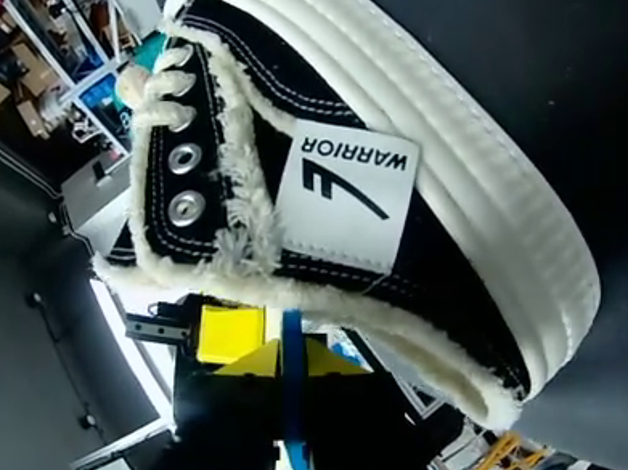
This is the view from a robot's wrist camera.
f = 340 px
The white label has a width of 3.4 cm.
